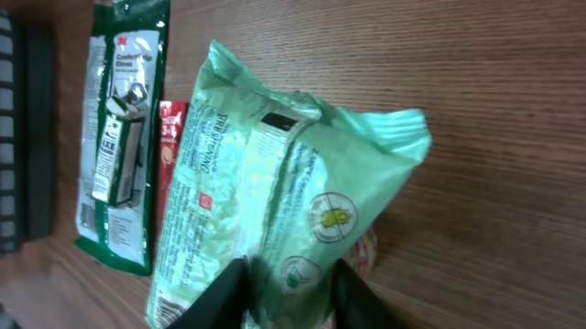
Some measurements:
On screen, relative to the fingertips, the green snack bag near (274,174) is higher.
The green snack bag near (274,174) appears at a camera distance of 8.2 centimetres.
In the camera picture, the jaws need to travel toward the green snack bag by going up.
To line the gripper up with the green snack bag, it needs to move 0.4 centimetres left.
